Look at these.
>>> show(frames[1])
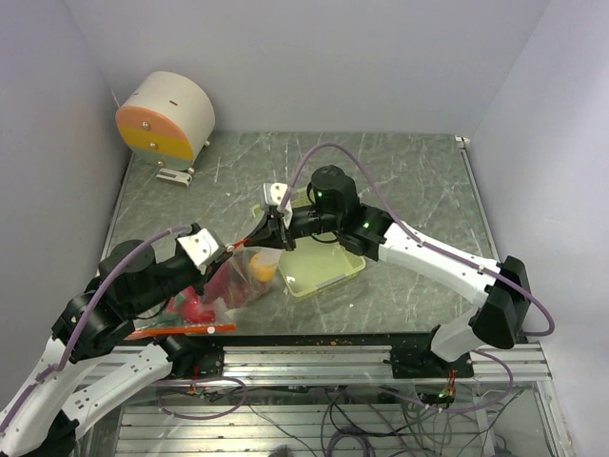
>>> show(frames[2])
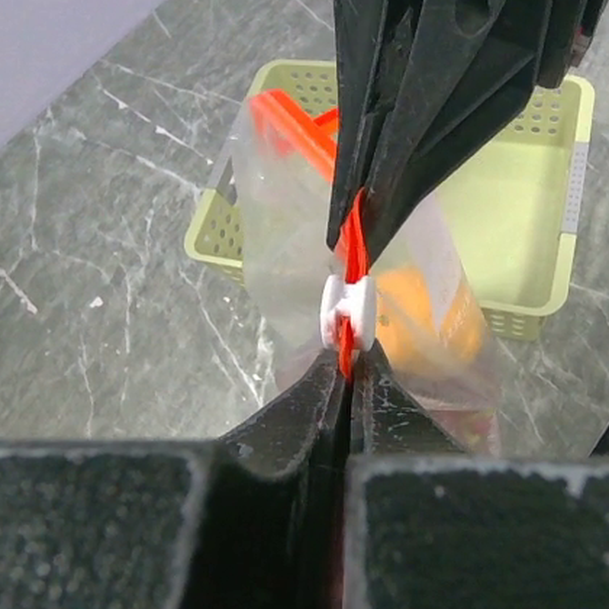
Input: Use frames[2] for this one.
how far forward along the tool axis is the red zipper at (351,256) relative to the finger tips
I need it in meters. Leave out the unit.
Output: 0.019
